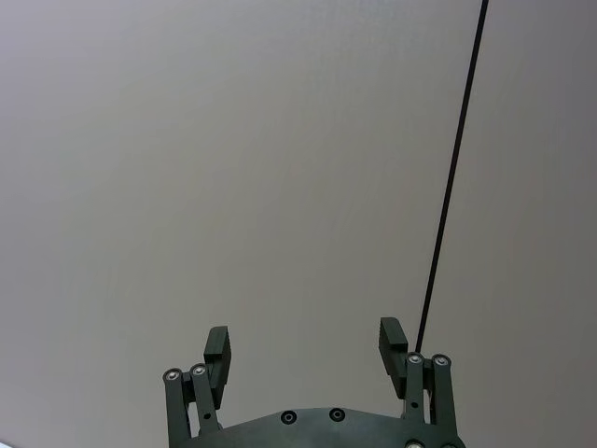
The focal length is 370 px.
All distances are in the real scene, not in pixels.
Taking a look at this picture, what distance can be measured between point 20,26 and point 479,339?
21.62 inches

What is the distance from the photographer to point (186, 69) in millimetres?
341

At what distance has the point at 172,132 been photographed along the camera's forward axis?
350 millimetres

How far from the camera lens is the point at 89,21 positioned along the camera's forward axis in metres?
0.373

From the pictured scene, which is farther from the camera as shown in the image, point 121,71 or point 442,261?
point 121,71

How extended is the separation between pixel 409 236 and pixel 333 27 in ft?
0.587

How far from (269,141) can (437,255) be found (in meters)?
0.168

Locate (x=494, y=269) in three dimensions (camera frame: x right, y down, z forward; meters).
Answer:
(0.147, 0.033, 0.269)

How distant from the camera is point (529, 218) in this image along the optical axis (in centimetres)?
26.0

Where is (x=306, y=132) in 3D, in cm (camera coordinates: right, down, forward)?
(0.9, -7.7, 30.8)

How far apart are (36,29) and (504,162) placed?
479 mm

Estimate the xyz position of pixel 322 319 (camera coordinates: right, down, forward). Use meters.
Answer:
(0.023, 0.082, 0.315)

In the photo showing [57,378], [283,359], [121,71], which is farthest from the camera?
[57,378]

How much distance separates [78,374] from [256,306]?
0.240 metres

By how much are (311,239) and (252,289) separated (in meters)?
0.073

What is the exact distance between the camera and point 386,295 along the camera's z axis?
0.296m

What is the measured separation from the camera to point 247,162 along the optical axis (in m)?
0.327

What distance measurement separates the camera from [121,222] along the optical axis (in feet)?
1.231

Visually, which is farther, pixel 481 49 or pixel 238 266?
pixel 238 266

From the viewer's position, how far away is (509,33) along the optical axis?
0.842ft

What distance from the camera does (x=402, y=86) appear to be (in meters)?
0.282

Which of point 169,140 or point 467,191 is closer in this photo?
point 467,191

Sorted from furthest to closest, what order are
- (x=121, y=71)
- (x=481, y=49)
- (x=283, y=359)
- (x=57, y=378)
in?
(x=57, y=378)
(x=121, y=71)
(x=283, y=359)
(x=481, y=49)
